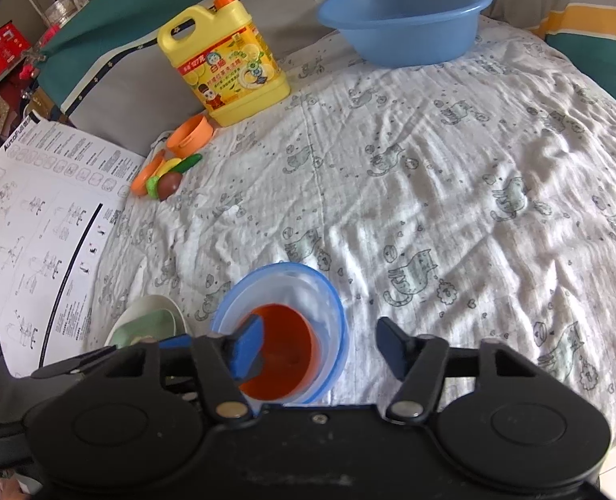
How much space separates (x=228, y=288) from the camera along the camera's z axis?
0.923 feet

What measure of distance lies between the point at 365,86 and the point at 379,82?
20 mm

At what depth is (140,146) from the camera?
70.0 cm

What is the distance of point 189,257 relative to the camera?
0.333 metres

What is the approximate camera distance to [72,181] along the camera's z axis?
552mm

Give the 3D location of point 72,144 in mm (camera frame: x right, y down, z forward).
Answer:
(-652, -291, 594)

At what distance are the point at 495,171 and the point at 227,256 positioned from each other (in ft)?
0.889

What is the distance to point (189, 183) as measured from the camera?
439mm

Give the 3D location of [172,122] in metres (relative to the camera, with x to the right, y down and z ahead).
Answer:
(-0.340, -0.317, 0.645)

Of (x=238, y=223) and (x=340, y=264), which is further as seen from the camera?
(x=238, y=223)

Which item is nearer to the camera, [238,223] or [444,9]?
[238,223]

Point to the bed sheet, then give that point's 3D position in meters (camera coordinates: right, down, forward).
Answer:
(427, 186), at (0.102, -0.055, 0.239)

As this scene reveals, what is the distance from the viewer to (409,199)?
0.242m

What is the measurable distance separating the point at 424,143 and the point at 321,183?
11.4 cm

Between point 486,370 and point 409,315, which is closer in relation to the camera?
point 486,370

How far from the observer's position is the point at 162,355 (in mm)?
81

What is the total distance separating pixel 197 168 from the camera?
17.83 inches

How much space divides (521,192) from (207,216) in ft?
1.129
